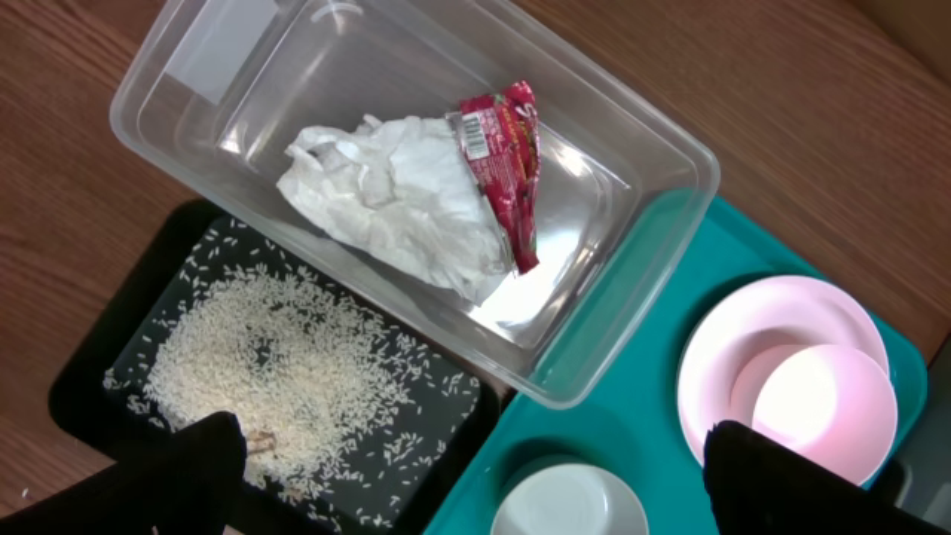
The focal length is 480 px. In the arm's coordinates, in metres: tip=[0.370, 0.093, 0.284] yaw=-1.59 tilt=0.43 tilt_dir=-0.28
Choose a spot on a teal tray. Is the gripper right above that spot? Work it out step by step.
Teal tray: at (618, 430)
Where the gripper would land: (433, 299)
Error right in the picture ≈ 0.154 m
Error up in the picture ≈ -0.111 m
Picture right, in the arm's axes = (cos(yaw), sin(yaw)) = (cos(-1.59), sin(-1.59)) = (-0.019, -1.000)
Picture up, in the arm's axes = (-sin(yaw), cos(yaw)) = (1.000, -0.019)
Move = error right × picture right + error up × picture up = 0.154 × (-0.019, -1.000) + (-0.111) × (1.000, -0.019) = (-0.114, -0.152) m
Goal = tip + move = (0.370, 0.093) + (-0.114, -0.152) = (0.256, -0.059) m
Length of the move = √((-0.114)² + (-0.152)²) = 0.190 m
Lined up (within 0.02 m)? 0.190 ≥ 0.02, so no
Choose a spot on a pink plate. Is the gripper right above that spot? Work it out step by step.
Pink plate: at (788, 311)
Where the gripper would land: (433, 299)
Error right in the picture ≈ 0.293 m
Error up in the picture ≈ -0.010 m
Picture right, in the arm's axes = (cos(yaw), sin(yaw)) = (cos(-1.59), sin(-1.59)) = (-0.019, -1.000)
Picture up, in the arm's axes = (-sin(yaw), cos(yaw)) = (1.000, -0.019)
Move = error right × picture right + error up × picture up = 0.293 × (-0.019, -1.000) + (-0.010) × (1.000, -0.019) = (-0.016, -0.293) m
Goal = tip + move = (0.370, 0.093) + (-0.016, -0.293) = (0.354, -0.200) m
Length of the move = √((-0.016)² + (-0.293)²) = 0.293 m
Lined up (within 0.02 m)? 0.293 ≥ 0.02, so no
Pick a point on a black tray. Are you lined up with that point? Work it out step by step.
Black tray: at (91, 413)
Where the gripper would land: (433, 299)
Error right in the picture ≈ -0.254 m
Error up in the picture ≈ -0.086 m
Picture right, in the arm's axes = (cos(yaw), sin(yaw)) = (cos(-1.59), sin(-1.59)) = (-0.019, -1.000)
Picture up, in the arm's axes = (-sin(yaw), cos(yaw)) = (1.000, -0.019)
Move = error right × picture right + error up × picture up = -0.254 × (-0.019, -1.000) + (-0.086) × (1.000, -0.019) = (-0.081, 0.256) m
Goal = tip + move = (0.370, 0.093) + (-0.081, 0.256) = (0.289, 0.349) m
Length of the move = √((-0.081)² + 0.256²) = 0.269 m
Lined up (within 0.02 m)? 0.269 ≥ 0.02, so no
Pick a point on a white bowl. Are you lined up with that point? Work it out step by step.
White bowl: at (572, 500)
Where the gripper would land: (433, 299)
Error right in the picture ≈ 0.114 m
Error up in the picture ≈ -0.167 m
Picture right, in the arm's axes = (cos(yaw), sin(yaw)) = (cos(-1.59), sin(-1.59)) = (-0.019, -1.000)
Picture up, in the arm's axes = (-sin(yaw), cos(yaw)) = (1.000, -0.019)
Move = error right × picture right + error up × picture up = 0.114 × (-0.019, -1.000) + (-0.167) × (1.000, -0.019) = (-0.169, -0.111) m
Goal = tip + move = (0.370, 0.093) + (-0.169, -0.111) = (0.201, -0.018) m
Length of the move = √((-0.169)² + (-0.111)²) = 0.202 m
Lined up (within 0.02 m)? 0.202 ≥ 0.02, so no
